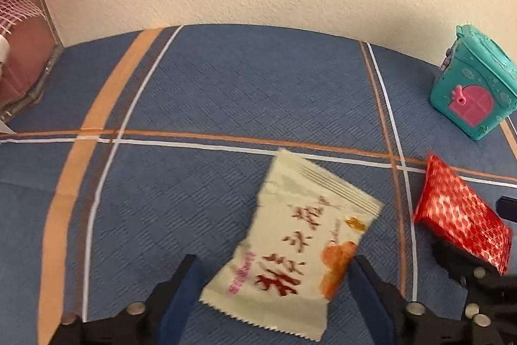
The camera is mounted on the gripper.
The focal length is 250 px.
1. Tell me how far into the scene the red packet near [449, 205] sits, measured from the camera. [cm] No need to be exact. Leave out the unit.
14
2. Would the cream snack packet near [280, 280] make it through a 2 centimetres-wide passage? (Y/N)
N
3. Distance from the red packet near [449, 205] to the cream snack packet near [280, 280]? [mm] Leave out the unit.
122
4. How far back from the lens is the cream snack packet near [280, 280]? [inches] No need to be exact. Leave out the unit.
4
